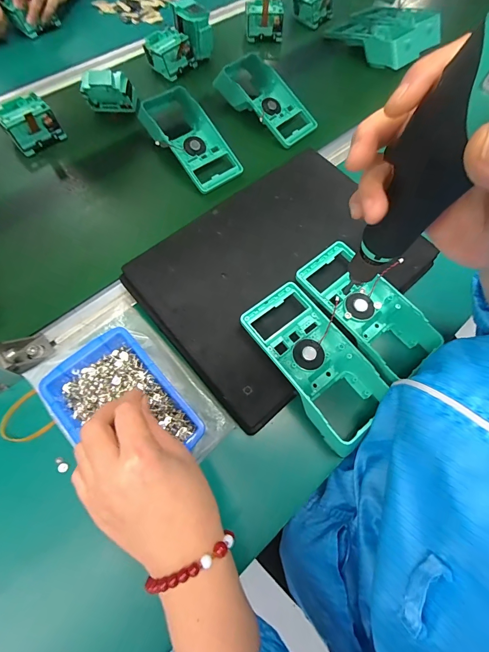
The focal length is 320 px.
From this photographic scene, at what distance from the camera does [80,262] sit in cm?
53.5

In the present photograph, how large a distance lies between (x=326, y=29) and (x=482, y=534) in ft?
2.873

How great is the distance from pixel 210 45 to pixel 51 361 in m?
0.627

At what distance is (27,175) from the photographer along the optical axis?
47.0cm

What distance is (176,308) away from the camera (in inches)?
14.69

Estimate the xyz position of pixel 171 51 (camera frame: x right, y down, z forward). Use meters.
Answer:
(-0.133, -0.496, 0.559)

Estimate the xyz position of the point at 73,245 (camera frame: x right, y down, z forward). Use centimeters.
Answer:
(-28.6, -13.5, 52.3)

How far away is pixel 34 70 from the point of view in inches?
22.81

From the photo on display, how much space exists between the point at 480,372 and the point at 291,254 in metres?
0.239

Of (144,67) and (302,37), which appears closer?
(144,67)

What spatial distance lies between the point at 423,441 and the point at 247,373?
174mm

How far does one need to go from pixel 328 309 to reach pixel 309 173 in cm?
22.9

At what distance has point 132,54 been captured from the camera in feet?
1.880

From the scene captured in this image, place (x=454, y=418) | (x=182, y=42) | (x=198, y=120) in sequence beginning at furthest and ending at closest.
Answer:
(x=182, y=42)
(x=198, y=120)
(x=454, y=418)

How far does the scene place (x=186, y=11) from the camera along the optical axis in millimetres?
548

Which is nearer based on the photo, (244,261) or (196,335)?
(196,335)

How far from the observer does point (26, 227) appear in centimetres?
48.1

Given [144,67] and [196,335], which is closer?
[196,335]

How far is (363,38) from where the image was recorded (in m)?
0.619

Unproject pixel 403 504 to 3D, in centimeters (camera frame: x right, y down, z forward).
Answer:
(11.2, 12.6, 22.8)

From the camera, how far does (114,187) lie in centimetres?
51.1

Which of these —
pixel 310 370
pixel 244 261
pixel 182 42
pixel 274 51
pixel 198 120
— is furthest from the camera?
pixel 274 51
